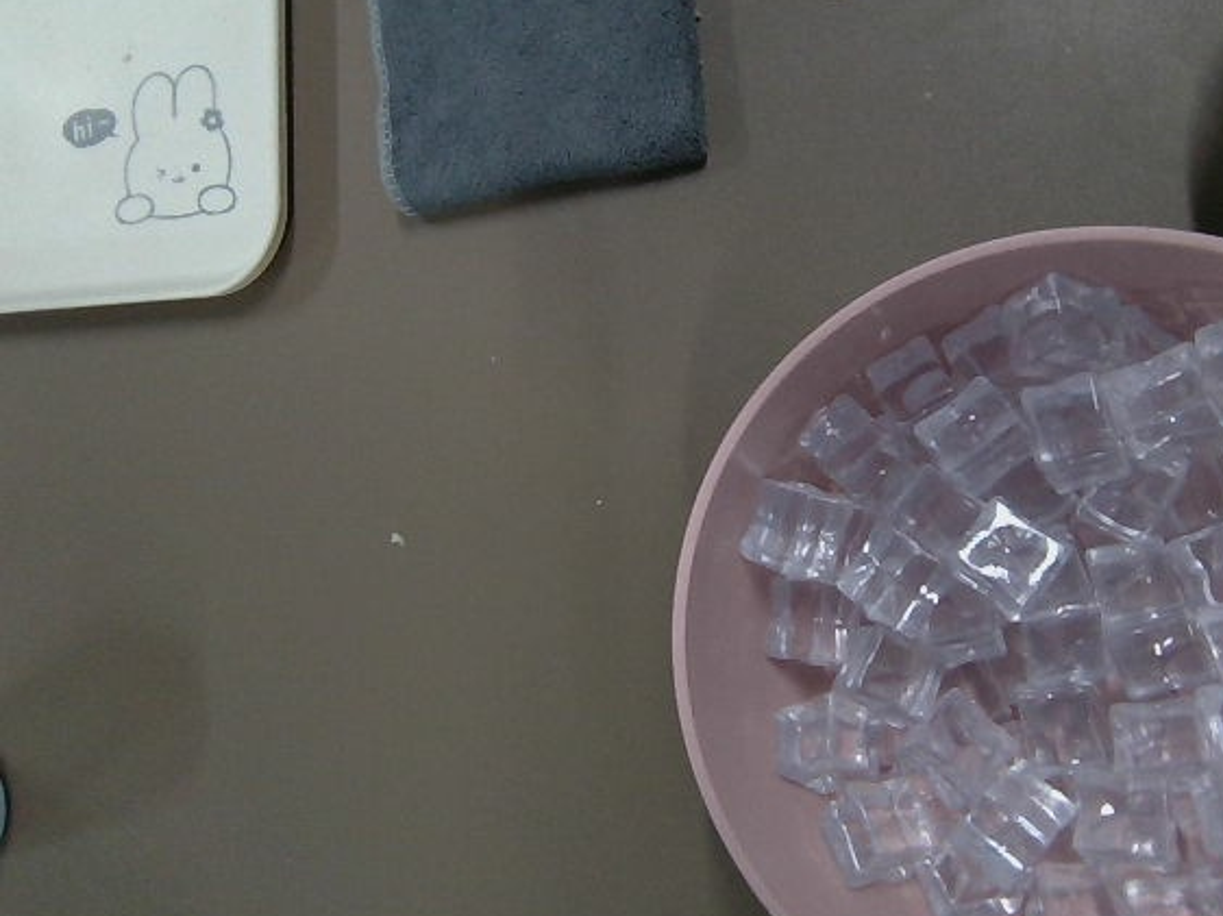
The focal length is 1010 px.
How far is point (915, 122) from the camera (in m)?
0.341
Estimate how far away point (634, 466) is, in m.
0.364
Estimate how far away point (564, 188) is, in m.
0.373
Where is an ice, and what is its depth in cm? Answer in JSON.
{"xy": [1080, 453], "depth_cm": 26.2}
